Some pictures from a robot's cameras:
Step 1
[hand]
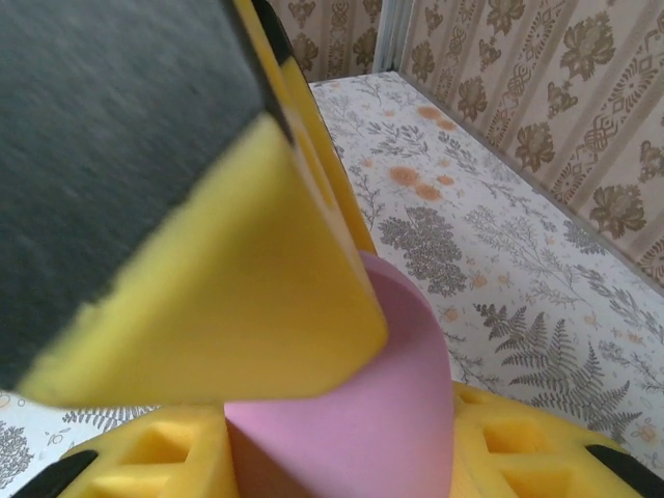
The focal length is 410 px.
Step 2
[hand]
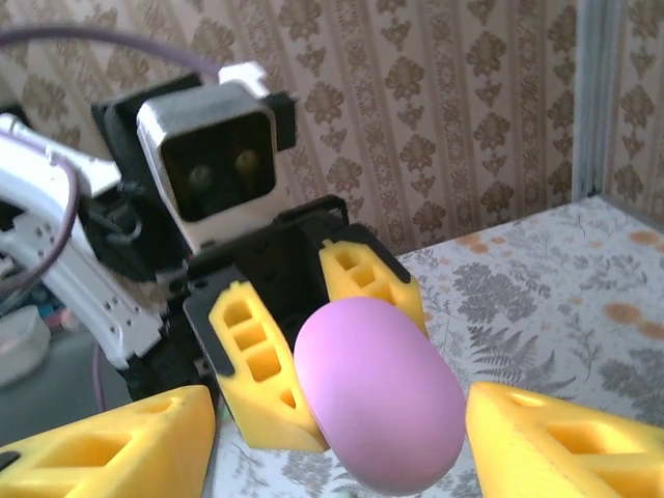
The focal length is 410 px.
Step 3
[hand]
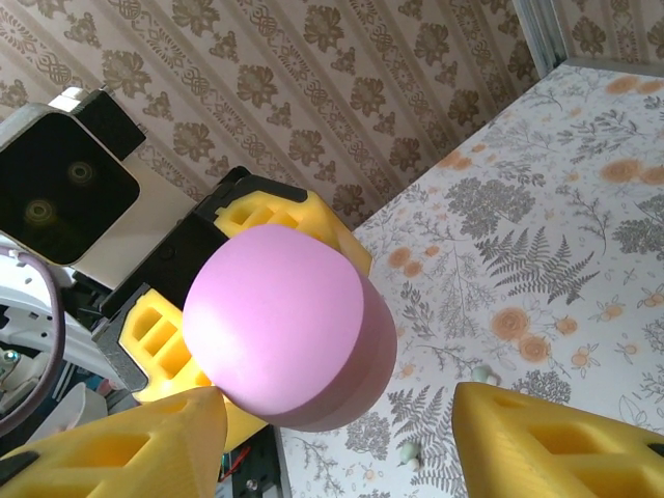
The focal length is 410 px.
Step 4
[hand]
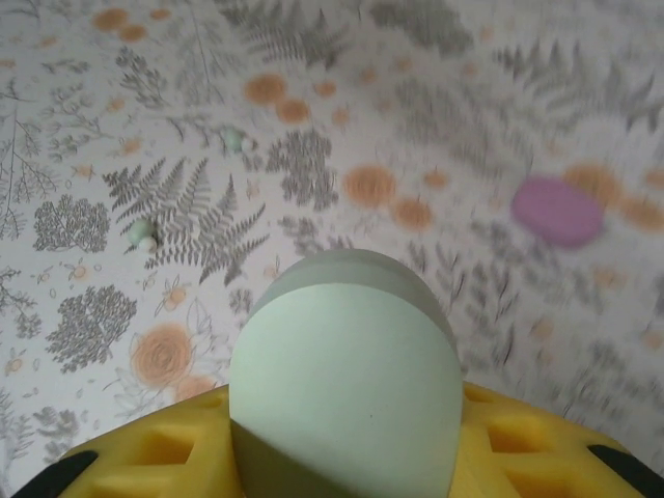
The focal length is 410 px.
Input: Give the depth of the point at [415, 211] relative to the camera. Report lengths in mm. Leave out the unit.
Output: 311
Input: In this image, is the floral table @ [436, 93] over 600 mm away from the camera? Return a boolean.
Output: False
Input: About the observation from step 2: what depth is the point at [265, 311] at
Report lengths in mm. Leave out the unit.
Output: 149
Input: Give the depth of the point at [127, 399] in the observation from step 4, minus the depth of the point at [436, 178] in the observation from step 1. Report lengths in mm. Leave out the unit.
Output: -277
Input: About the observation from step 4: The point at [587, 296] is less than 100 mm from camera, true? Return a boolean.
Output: False
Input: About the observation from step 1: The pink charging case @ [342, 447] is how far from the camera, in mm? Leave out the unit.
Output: 68
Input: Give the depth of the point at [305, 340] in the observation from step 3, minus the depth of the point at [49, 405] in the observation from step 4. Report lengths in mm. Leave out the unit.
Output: -176
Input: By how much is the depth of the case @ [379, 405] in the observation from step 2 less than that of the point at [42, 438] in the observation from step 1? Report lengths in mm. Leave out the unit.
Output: 176
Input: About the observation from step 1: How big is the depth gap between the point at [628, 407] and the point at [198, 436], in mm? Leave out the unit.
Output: 273
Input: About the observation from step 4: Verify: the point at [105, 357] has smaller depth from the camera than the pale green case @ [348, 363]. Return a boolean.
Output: False
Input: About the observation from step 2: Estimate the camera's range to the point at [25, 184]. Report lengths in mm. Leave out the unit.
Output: 327
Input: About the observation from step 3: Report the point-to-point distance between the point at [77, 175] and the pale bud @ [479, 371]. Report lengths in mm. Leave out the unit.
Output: 412
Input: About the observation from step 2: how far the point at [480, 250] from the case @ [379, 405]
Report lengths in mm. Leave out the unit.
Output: 648
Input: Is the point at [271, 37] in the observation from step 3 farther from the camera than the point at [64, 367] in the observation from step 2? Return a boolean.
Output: False
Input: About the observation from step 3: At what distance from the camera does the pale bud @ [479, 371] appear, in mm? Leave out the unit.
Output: 430
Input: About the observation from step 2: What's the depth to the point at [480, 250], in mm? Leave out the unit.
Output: 711
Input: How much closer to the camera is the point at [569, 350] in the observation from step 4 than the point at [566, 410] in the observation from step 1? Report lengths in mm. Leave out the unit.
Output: 76
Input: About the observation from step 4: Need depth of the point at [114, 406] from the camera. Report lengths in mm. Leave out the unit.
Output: 256
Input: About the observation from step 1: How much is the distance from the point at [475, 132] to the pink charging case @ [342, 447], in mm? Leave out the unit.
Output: 656
